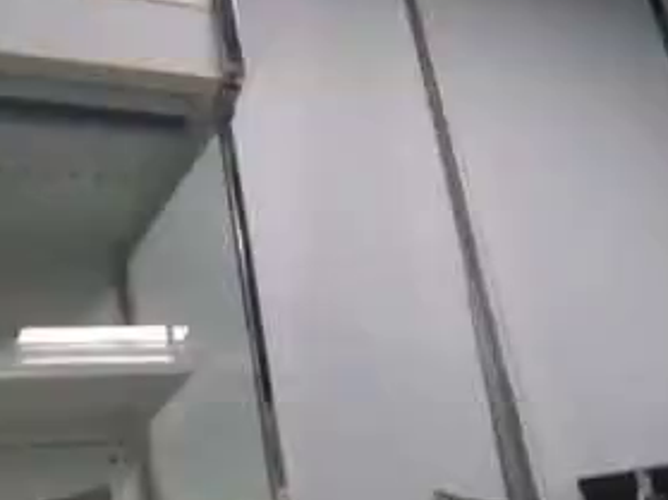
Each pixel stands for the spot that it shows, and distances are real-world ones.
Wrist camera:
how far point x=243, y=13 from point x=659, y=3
Around 1.89 m.

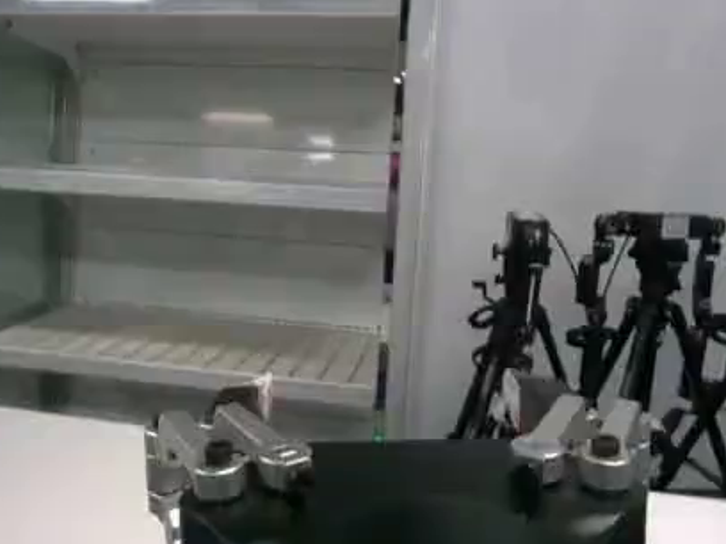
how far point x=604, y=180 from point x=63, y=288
Around 1.46 m.

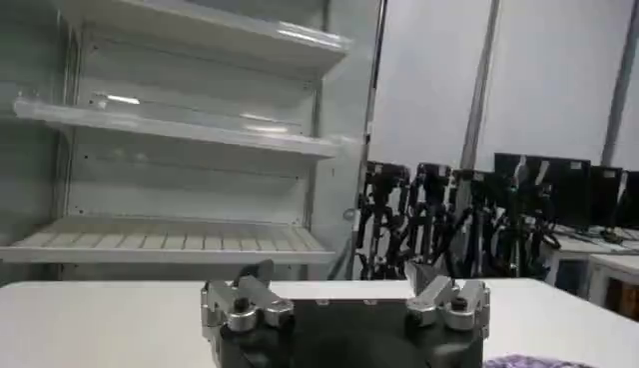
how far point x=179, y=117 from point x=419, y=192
Around 1.05 m.

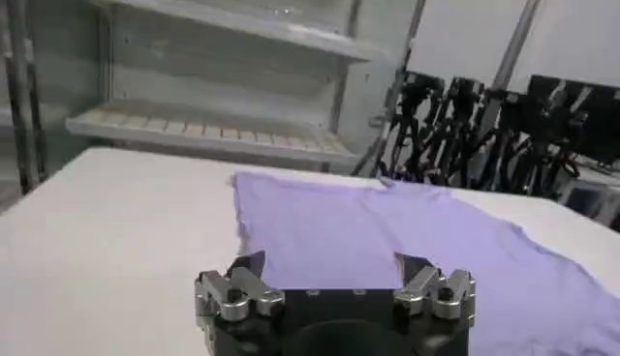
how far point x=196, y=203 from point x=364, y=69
Around 1.13 m.

